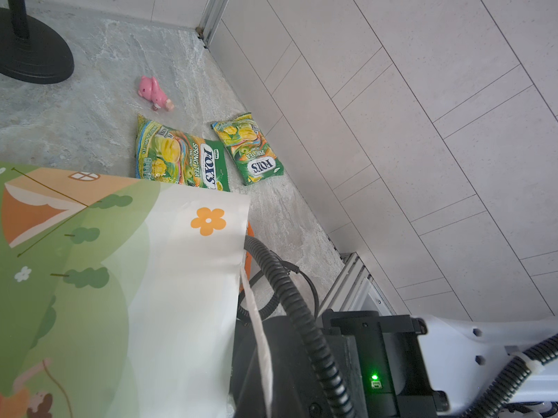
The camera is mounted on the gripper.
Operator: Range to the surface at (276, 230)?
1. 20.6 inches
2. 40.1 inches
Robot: 1
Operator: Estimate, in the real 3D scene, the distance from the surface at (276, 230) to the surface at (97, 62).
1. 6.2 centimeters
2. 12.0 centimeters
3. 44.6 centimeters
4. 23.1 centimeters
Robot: 3
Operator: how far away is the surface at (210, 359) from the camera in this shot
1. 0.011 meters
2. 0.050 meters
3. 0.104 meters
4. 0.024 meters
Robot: 3
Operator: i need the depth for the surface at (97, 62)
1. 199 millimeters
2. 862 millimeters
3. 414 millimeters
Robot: 3
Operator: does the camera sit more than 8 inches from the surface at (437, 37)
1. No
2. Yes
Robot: 2
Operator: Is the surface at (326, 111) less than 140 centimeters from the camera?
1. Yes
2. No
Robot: 1
